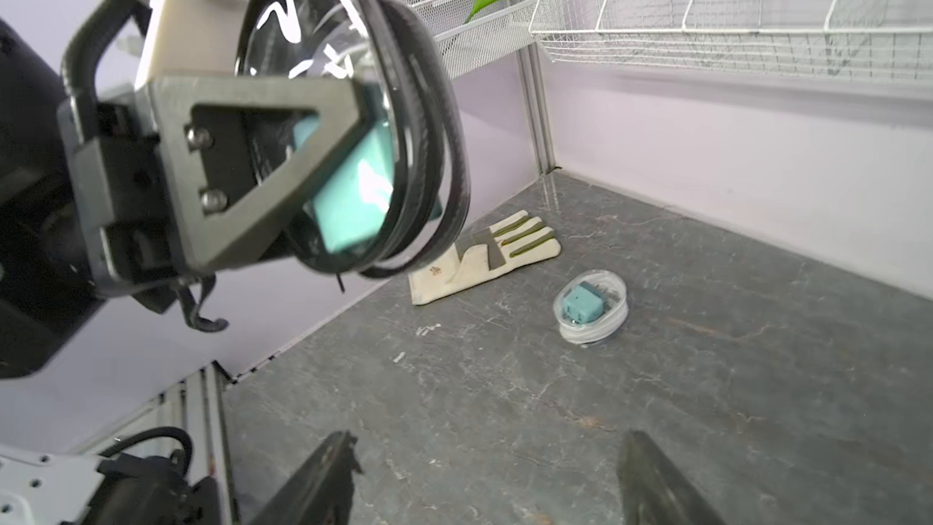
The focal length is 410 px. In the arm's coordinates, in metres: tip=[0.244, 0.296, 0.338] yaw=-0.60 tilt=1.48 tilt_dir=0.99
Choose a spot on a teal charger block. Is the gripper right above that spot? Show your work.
Teal charger block: at (354, 194)
Where the gripper would land: below the image
Error right in the image ≈ -0.033 m
Error up in the image ≈ 0.060 m
Image right, in the arm's axes = (cos(yaw), sin(yaw)) = (cos(-0.60), sin(-0.60)) = (0.825, -0.565)
Image up, in the arm's axes = (-sin(yaw), cos(yaw)) = (0.565, 0.825)
Move = error right × image right + error up × image up = -0.033 × (0.825, -0.565) + 0.060 × (0.565, 0.825) = (0.007, 0.068) m
Target = tip + move = (0.244, 0.296) + (0.007, 0.068) = (0.251, 0.364) m
Length of the move = √(0.007² + 0.068²) = 0.068 m
Lined up (within 0.02 m)? 0.068 ≥ 0.02, so no
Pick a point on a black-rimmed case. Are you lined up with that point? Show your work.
Black-rimmed case: at (439, 137)
Where the gripper would land: below the image
Error right in the image ≈ -0.002 m
Error up in the image ≈ 0.064 m
Image right, in the arm's axes = (cos(yaw), sin(yaw)) = (cos(-0.60), sin(-0.60)) = (0.825, -0.565)
Image up, in the arm's axes = (-sin(yaw), cos(yaw)) = (0.565, 0.825)
Move = error right × image right + error up × image up = -0.002 × (0.825, -0.565) + 0.064 × (0.565, 0.825) = (0.035, 0.054) m
Target = tip + move = (0.244, 0.296) + (0.035, 0.054) = (0.279, 0.350) m
Length of the move = √(0.035² + 0.054²) = 0.064 m
Lined up (within 0.02 m)? 0.064 ≥ 0.02, so no
